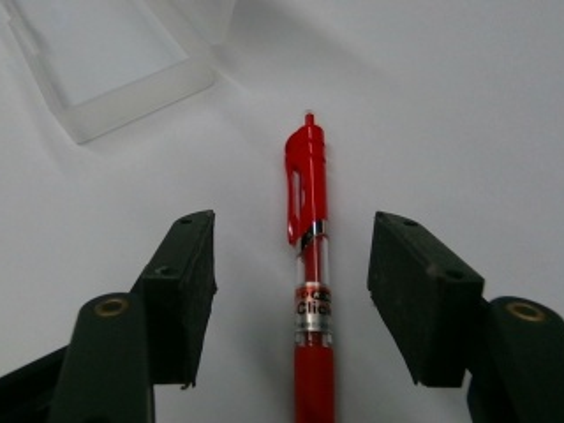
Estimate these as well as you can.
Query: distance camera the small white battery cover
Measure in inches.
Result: no small white battery cover visible
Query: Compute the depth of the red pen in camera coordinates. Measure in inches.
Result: 4.9 inches
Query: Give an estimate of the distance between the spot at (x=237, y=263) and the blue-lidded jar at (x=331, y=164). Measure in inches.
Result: not in view
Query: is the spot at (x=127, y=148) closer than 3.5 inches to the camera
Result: nope
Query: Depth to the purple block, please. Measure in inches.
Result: not in the image
